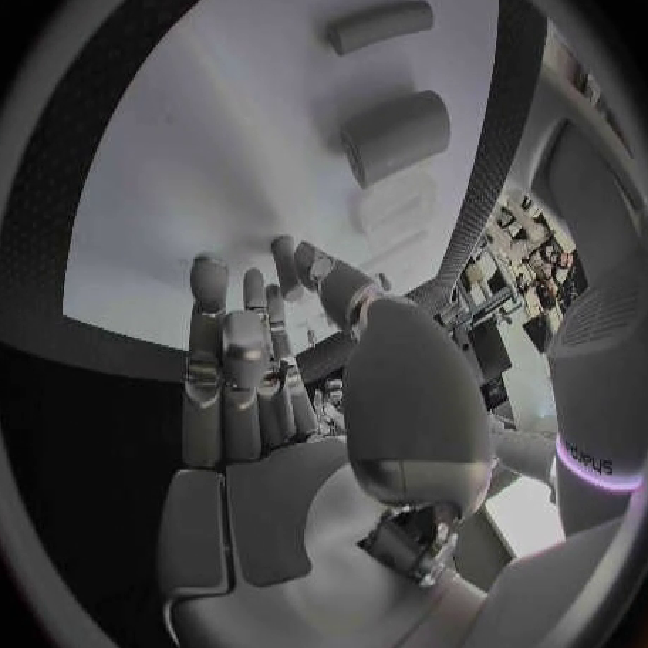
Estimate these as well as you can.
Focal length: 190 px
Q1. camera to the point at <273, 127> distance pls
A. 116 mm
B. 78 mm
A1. B

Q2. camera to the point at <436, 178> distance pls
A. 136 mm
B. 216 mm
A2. A

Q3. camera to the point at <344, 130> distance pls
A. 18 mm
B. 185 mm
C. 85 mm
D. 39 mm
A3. C

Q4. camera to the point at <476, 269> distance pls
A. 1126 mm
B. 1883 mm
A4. A

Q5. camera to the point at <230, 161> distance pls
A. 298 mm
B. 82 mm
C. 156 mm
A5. B

